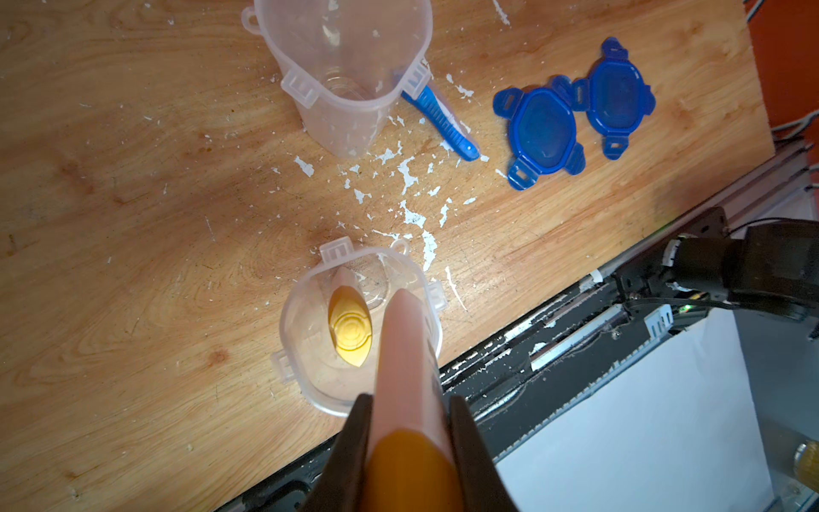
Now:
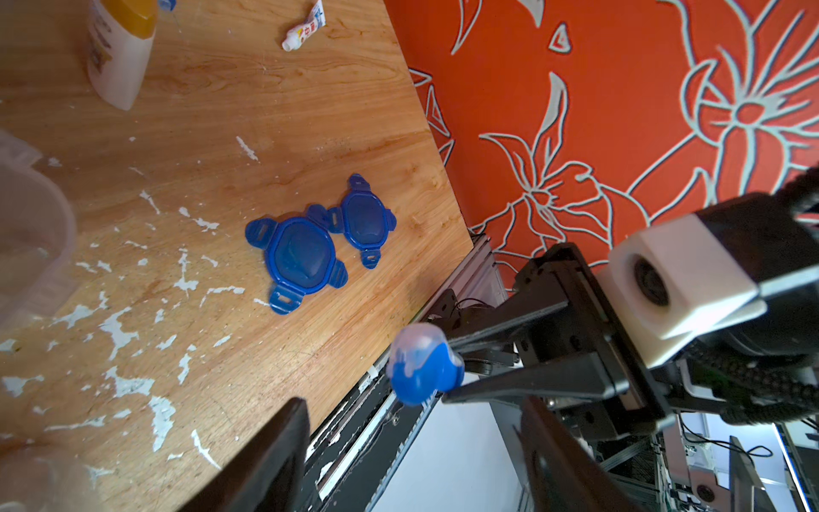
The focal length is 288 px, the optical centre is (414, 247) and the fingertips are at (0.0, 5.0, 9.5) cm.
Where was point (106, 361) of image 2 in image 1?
[400, 194]
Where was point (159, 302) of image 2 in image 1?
[430, 156]
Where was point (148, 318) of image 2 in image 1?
[424, 168]
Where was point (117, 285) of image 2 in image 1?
[407, 138]
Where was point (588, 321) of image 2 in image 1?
out of view
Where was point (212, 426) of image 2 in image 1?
[458, 268]
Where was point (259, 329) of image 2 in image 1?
[497, 198]
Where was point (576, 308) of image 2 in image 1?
out of view
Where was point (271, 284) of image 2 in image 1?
[510, 158]
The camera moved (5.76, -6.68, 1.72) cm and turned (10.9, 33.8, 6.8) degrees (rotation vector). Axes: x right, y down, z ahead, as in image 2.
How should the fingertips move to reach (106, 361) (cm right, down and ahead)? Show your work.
In image 1: (400, 194)
Lens distortion: small, but non-square pixels can throw off triangulation
Estimated depth ≈ 21.5 cm
Right of the camera ≈ -23.1 cm
Down from the camera ≈ 8.0 cm
From the fingertips = (right, down, depth) − fingertips = (-23.1, 8.0, 21.5) − (0.0, 5.0, 9.5) = (-23.1, 3.0, 12.0) cm
Between the fingers? no
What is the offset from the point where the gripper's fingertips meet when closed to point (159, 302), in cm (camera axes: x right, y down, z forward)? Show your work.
In image 1: (430, 156)
Lens distortion: small, but non-square pixels can throw off triangulation
Estimated depth ≈ 24.2 cm
Right of the camera ≈ -21.6 cm
Down from the camera ≈ 4.3 cm
From the fingertips = (right, down, depth) − fingertips = (-21.6, 4.3, 24.2) − (0.0, 5.0, 9.5) = (-21.6, -0.7, 14.7) cm
Between the fingers? no
